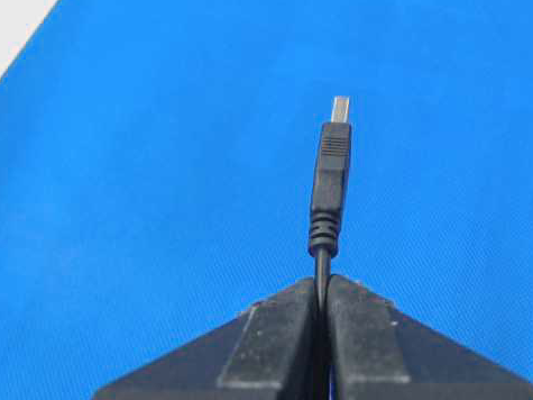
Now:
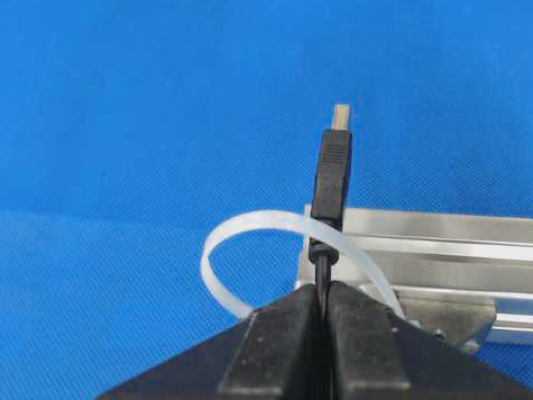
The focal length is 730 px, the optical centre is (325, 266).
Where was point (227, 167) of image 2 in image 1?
out of view
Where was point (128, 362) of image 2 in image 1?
[527, 124]
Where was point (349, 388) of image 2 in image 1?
on the gripper
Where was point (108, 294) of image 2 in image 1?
[509, 80]
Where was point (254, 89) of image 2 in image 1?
out of view
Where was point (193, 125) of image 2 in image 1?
out of view
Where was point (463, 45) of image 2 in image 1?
out of view
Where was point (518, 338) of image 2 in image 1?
out of view
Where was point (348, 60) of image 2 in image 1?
out of view
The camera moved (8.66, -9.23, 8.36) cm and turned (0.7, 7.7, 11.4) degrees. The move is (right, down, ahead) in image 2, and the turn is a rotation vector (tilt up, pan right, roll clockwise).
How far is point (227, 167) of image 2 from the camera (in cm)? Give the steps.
Same point in image 1: out of view, so can't triangulate
Depth by eye ≈ 25.5 cm
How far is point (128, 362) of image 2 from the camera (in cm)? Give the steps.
Same point in image 1: (527, 124)
Lens distortion: small
Corrected for the turn = (527, 124) rotated by (-0.7, -7.7, -11.4) degrees = (395, 110)
Disparity in x = 395 - 128 = 267 px
Pixels from centre = 395 - 325 = 70 px
Depth = (focal length × move right - pixels from centre × move ahead) / disparity = (730 × 8.66 - 70 × 8.36) / 267 = (6321.8 - 585.2) / 267 = 5736.6 / 267 = 21.5 cm
